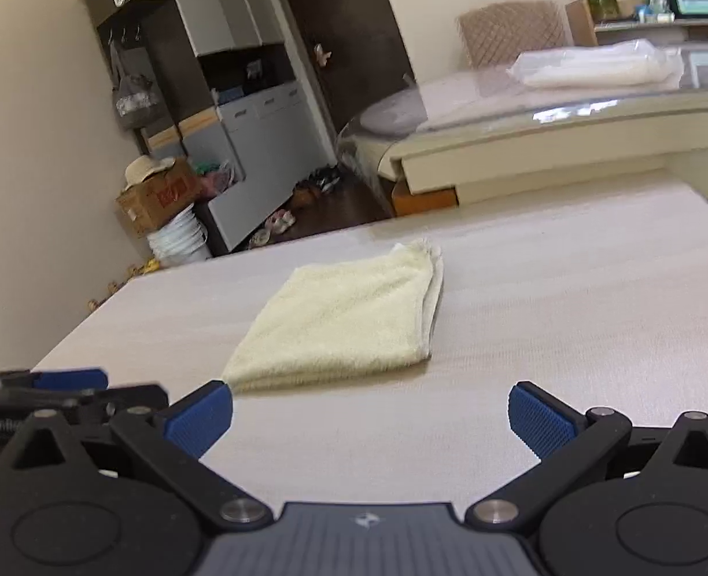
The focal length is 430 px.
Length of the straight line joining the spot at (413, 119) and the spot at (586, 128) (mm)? Around 215mm, point to point.
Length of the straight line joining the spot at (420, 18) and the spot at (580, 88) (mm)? Around 1498mm, point to point.
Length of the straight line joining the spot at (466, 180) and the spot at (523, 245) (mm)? Around 128mm, point to point.
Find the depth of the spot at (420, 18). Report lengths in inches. Roughly 61.9in.
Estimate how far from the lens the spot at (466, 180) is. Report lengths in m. Approximately 0.439m.
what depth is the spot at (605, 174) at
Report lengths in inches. Its depth is about 15.5in.
